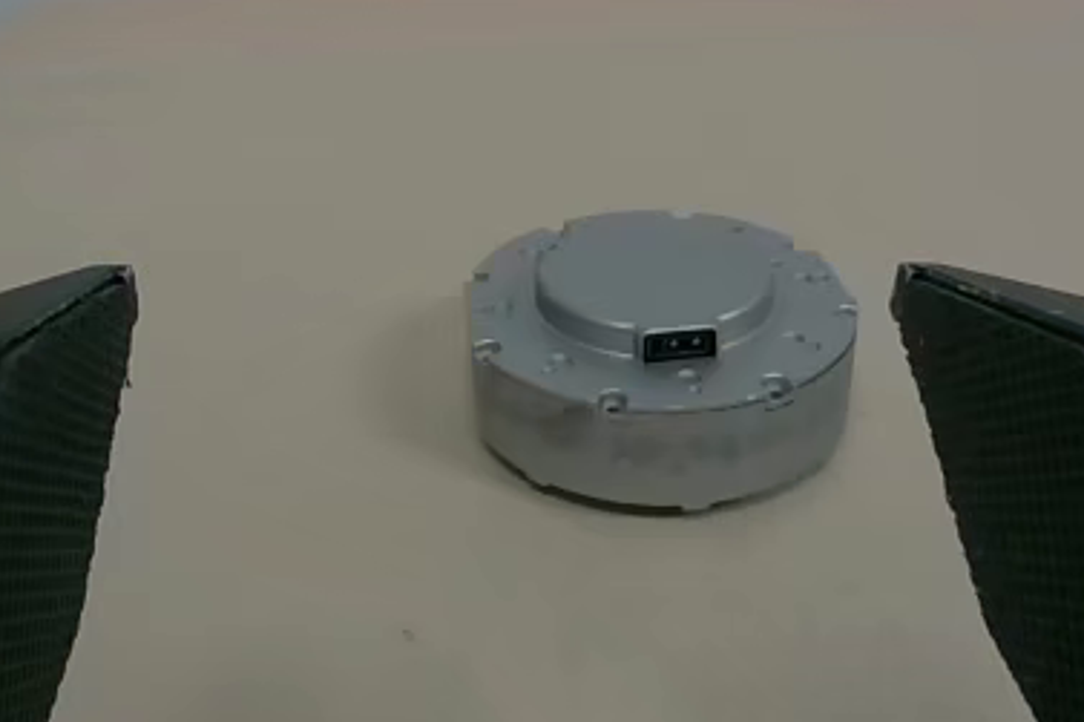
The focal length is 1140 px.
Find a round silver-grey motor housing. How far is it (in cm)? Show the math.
Pixel: (659, 355)
Endpoints: (472, 361), (849, 361)
Size in the image = 849 − 472 = 377 px
True size ≈ 7.7 cm
Depth = focal length × true size ÷ size in the image = 1140 × 7.7 ÷ 377 = 23.3 cm
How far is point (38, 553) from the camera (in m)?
0.077
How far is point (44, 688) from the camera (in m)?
0.078
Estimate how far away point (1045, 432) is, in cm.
8.0
